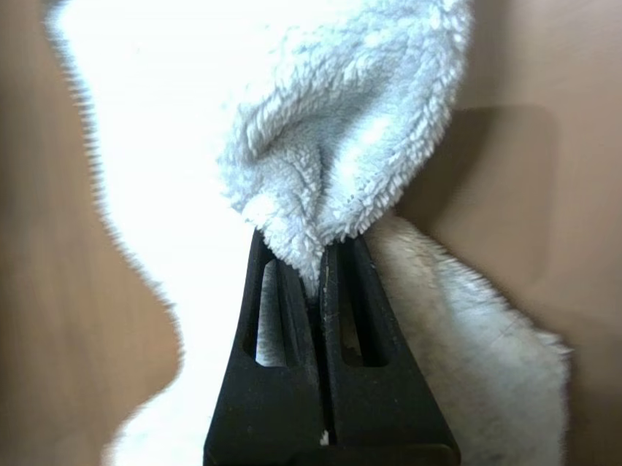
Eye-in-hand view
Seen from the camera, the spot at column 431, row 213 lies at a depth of 4.6 inches.
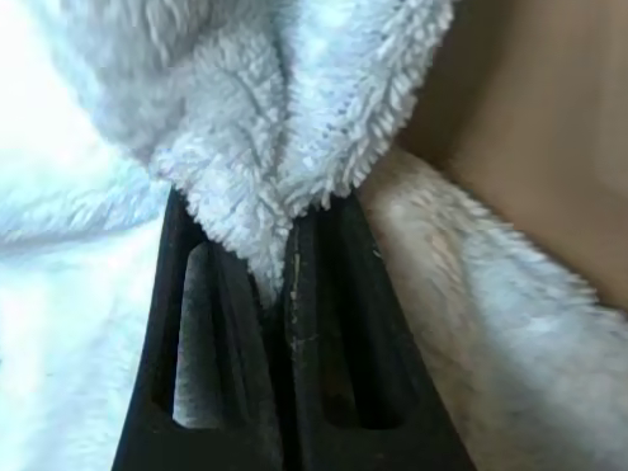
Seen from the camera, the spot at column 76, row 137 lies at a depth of 5.1 inches.
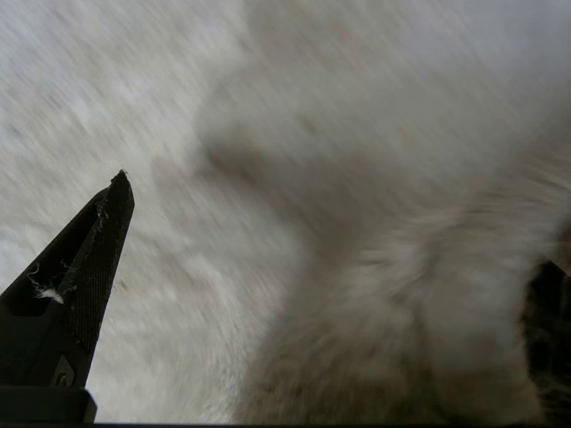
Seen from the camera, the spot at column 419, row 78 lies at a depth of 5.3 inches.
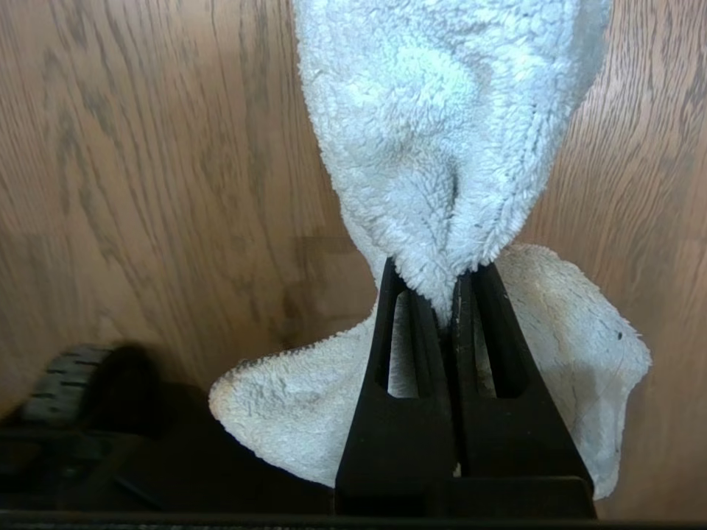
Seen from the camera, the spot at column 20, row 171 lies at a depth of 20.2 inches.
